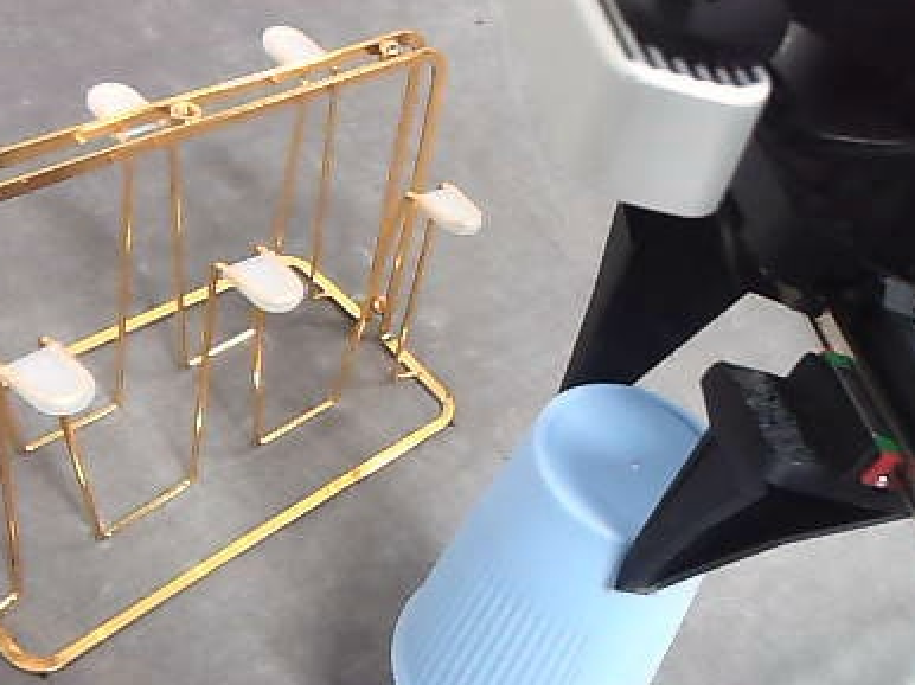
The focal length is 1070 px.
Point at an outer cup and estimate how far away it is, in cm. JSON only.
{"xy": [525, 660], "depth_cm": 31.0}
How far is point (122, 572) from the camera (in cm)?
44.7
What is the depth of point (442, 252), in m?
0.617
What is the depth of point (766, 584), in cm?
55.2
